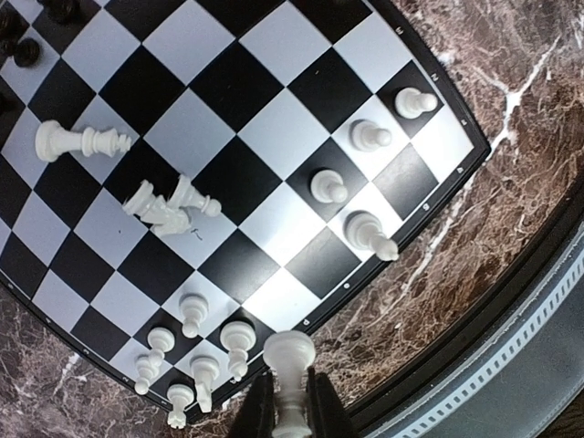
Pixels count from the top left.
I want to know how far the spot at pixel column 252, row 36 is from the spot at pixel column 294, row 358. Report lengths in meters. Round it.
0.14 meters
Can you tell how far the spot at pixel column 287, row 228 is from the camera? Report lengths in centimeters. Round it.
16 centimeters
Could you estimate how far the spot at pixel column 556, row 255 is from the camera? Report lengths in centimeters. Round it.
22 centimeters
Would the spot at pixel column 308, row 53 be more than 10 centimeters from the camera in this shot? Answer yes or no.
yes
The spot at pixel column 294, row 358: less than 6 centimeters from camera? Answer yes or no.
no
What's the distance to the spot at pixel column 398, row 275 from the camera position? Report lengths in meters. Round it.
0.20 meters
